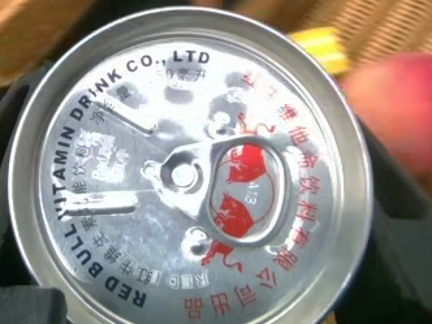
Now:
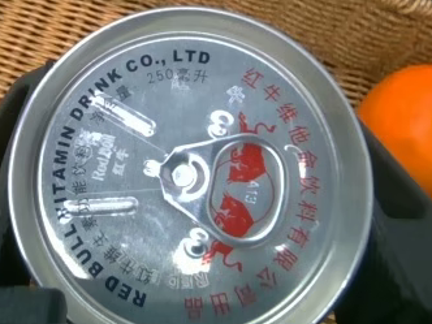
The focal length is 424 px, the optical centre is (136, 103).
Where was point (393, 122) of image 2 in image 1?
out of view
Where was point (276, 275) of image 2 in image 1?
moved
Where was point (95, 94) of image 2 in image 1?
moved
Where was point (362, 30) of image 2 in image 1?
out of view
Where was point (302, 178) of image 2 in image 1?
moved
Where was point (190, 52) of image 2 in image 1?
moved
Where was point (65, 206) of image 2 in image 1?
moved
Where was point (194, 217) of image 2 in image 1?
moved
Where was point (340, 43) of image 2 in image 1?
out of view
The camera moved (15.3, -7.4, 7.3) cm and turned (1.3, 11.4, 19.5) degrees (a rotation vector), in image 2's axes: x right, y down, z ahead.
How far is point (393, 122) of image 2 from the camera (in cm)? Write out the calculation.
Same point in image 1: out of view, so can't triangulate
Depth ≈ 20.5 cm
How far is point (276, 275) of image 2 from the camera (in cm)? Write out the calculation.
Same point in image 1: it moved, so can't triangulate
Depth ≈ 8.0 cm
